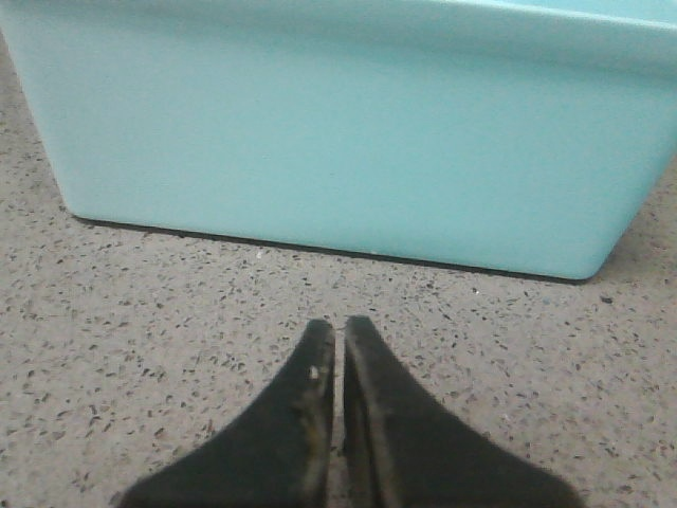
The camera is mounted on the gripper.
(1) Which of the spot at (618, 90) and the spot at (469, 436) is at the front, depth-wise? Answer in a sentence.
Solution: Of the spot at (618, 90) and the spot at (469, 436), the one in front from the camera's view is the spot at (469, 436).
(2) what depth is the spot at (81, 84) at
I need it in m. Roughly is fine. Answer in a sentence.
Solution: Seen from the camera, the spot at (81, 84) lies at a depth of 0.18 m.
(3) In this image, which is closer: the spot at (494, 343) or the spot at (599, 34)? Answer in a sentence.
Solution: Checking the spot at (494, 343) against the spot at (599, 34), the one with less depth is the spot at (599, 34).
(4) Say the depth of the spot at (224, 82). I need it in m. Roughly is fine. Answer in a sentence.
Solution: From the viewpoint of this photo, the spot at (224, 82) is 0.17 m away.
